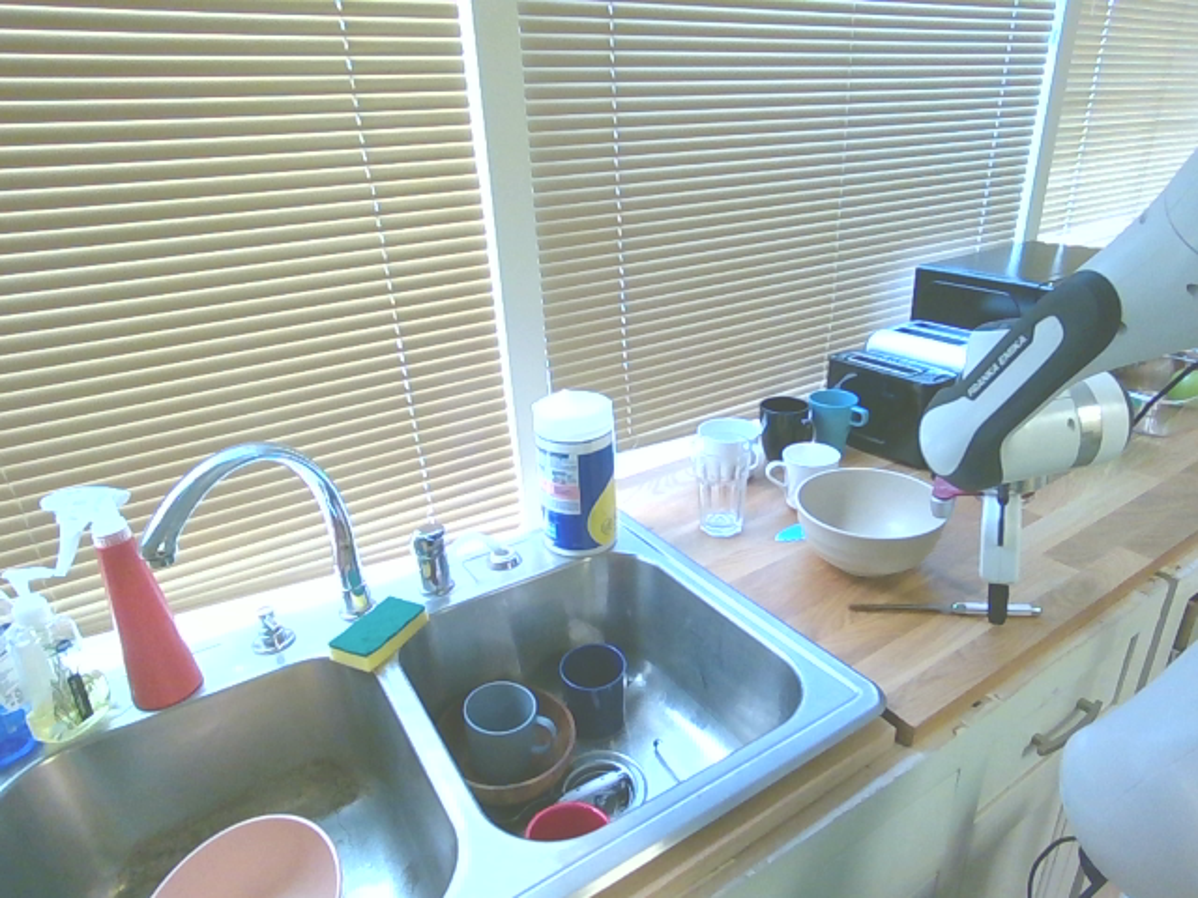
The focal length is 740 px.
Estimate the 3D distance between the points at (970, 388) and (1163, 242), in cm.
18.2
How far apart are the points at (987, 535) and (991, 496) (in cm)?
5.2
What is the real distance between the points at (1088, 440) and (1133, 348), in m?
0.164
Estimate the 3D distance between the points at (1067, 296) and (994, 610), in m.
0.441
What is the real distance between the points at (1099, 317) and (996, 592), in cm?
41.3
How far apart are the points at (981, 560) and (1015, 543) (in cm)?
3.6
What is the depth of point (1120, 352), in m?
0.512
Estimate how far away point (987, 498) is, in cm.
77.3
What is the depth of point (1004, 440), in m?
0.626
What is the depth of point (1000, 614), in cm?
83.2
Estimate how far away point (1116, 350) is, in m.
0.511
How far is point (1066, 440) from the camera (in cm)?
64.4
